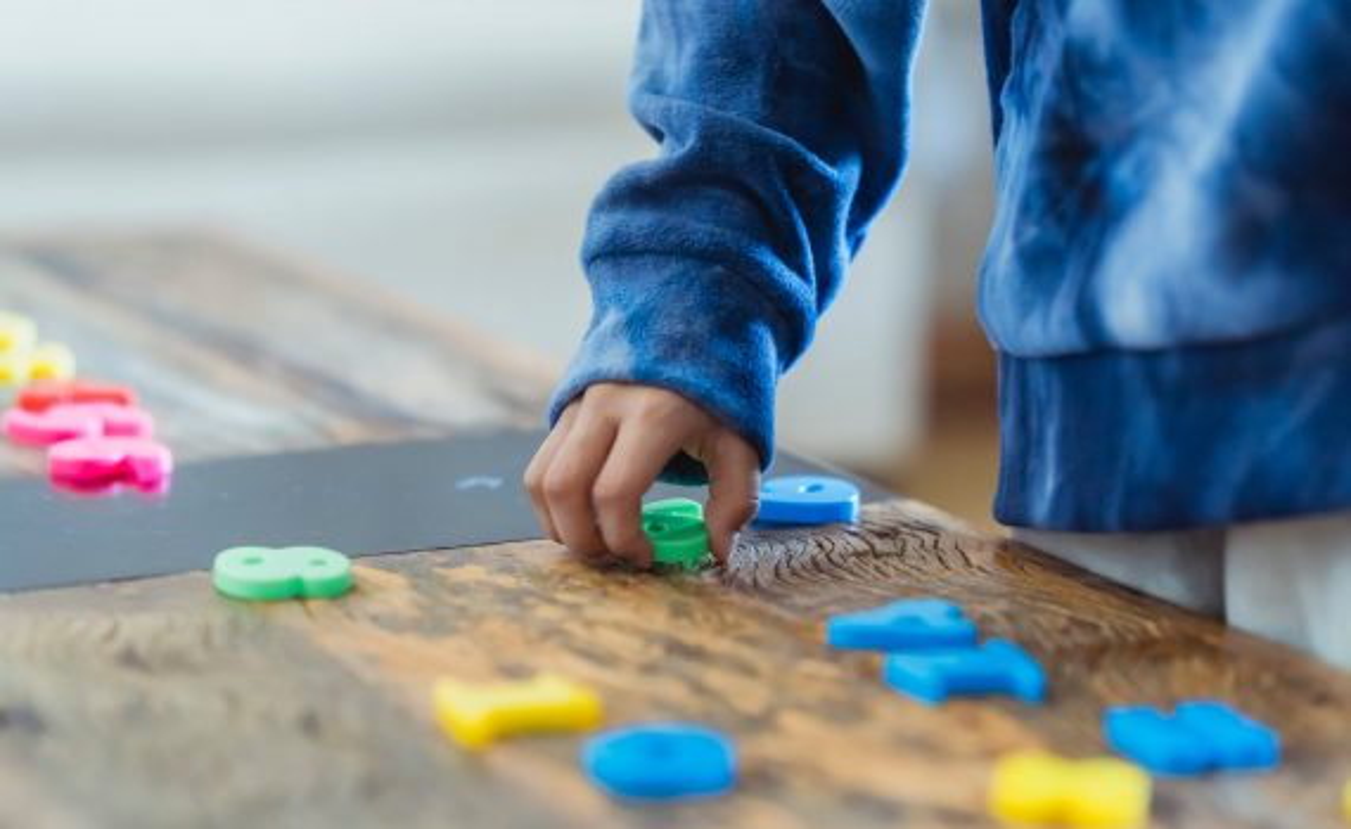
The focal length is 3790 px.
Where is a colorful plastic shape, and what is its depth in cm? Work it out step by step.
Location: (1191, 740)
Edges: (1103, 730), (1278, 747)
Span in pixels = √((1278 − 1103)² + (747 − 730)²) = 176 px
True span ≈ 4.4 cm
Depth = focal length × true span / span in pixels = 3790 × 4.4 / 176 = 94.8 cm
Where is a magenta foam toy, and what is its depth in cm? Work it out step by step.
Location: (110, 463)
Edges: (48, 460), (171, 463)
Span in pixels = √((171 − 48)² + (463 − 460)²) = 123 px
True span ≈ 3.9 cm
Depth = focal length × true span / span in pixels = 3790 × 3.9 / 123 = 120.2 cm
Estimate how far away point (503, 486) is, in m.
1.22
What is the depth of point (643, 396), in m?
1.10
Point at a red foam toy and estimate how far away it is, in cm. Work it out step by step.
Location: (72, 394)
Edges: (20, 396), (133, 391)
Span in pixels = √((133 − 20)² + (396 − 391)²) = 113 px
True span ≈ 3.9 cm
Depth = focal length × true span / span in pixels = 3790 × 3.9 / 113 = 130.8 cm
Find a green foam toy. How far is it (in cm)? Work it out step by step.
Location: (280, 574)
Edges: (212, 572), (349, 574)
Span in pixels = √((349 − 212)² + (574 − 572)²) = 137 px
True span ≈ 3.9 cm
Depth = focal length × true span / span in pixels = 3790 × 3.9 / 137 = 107.9 cm
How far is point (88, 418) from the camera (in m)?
1.28
